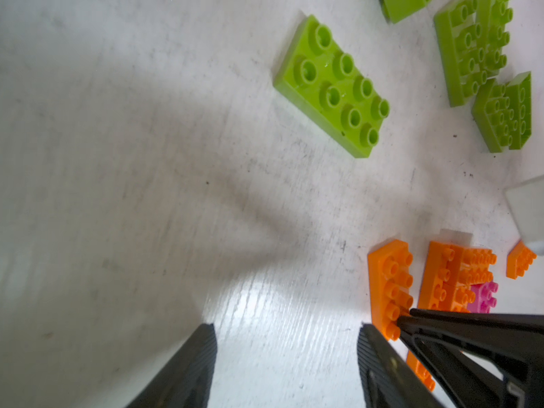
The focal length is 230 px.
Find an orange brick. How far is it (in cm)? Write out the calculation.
Pixel: (390, 279)
Endpoints: (389, 243), (391, 339)
Span in pixels = sqrt((391 - 389)^2 + (339 - 243)^2) = 96 px
Physical span ≈ 6.6 cm
Depth = focal length * physical span / span in pixels = 230 * 6.6 / 96 = 15.8 cm
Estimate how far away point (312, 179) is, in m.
0.12
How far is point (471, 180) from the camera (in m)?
0.22
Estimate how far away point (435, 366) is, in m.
0.15
